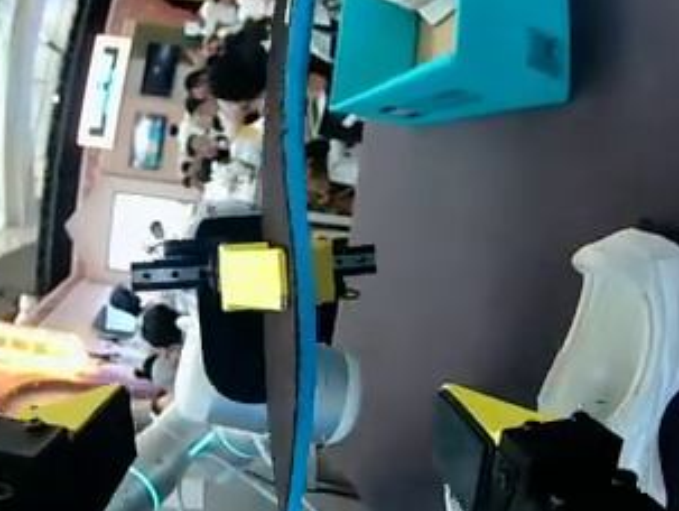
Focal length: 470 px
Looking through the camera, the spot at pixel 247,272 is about 0.17 metres away.
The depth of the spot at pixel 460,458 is 0.10 metres.
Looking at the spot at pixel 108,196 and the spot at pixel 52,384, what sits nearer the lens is the spot at pixel 52,384.
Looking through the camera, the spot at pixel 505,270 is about 0.50 metres away.
